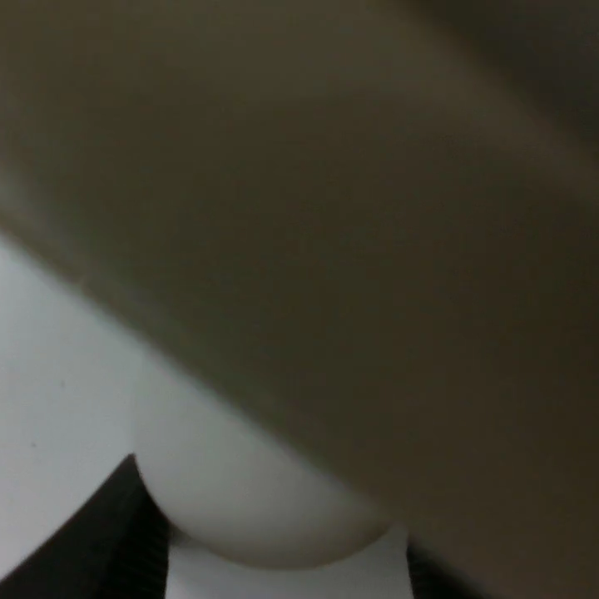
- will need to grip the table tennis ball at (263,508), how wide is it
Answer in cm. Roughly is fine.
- 2 centimetres.
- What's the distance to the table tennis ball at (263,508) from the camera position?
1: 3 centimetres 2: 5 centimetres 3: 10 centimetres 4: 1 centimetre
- 3
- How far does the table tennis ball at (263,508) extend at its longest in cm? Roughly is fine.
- 4 centimetres.
